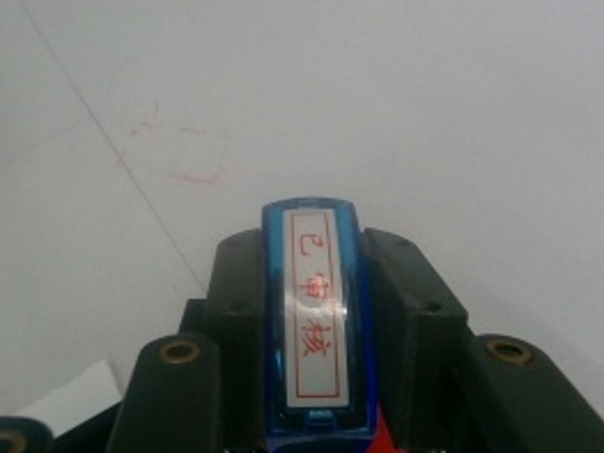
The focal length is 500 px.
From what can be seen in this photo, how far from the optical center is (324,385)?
82mm

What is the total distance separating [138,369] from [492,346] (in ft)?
0.164

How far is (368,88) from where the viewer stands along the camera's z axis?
205 millimetres

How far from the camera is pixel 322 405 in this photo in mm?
81

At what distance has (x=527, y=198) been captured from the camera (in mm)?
174

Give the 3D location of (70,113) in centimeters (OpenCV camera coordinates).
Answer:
(-10.0, -4.9, 21.0)

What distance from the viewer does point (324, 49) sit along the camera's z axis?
0.218 m

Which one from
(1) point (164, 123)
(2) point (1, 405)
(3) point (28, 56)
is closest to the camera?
(2) point (1, 405)

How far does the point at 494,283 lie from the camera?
0.519 ft

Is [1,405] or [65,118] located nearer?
[1,405]

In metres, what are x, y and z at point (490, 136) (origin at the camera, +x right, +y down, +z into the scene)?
(0.068, -0.033, 0.188)

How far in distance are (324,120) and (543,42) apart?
95mm

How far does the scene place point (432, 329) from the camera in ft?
0.245

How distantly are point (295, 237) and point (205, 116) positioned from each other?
125mm

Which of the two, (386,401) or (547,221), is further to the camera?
(547,221)

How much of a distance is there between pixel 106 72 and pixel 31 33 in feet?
0.182

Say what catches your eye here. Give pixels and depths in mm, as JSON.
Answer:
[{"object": "blue rectangular stamp", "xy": [311, 316], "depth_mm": 86}]

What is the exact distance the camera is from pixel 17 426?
0.189 ft
